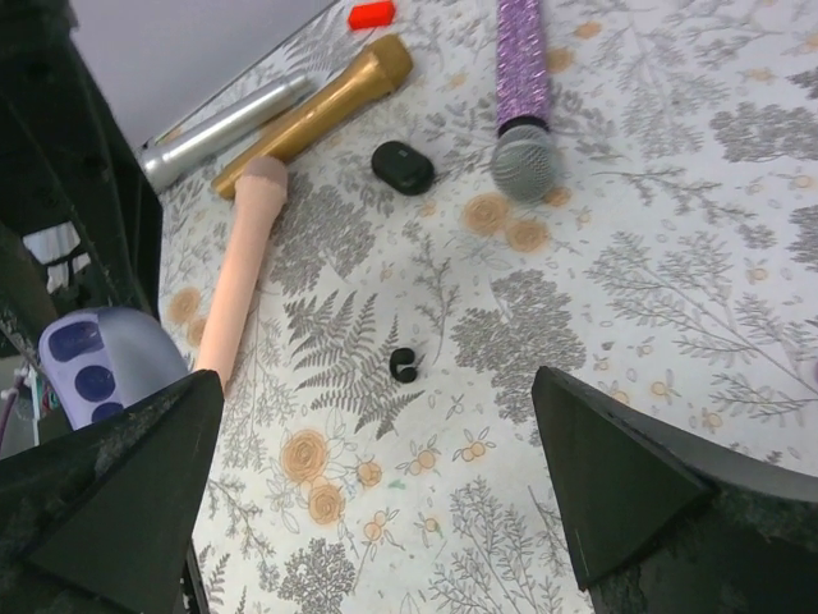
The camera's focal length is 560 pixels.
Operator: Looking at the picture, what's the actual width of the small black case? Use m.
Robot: Probably around 0.038 m.
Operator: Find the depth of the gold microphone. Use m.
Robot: It's about 0.516 m away.
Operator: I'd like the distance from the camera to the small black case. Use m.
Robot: 0.473 m from the camera.
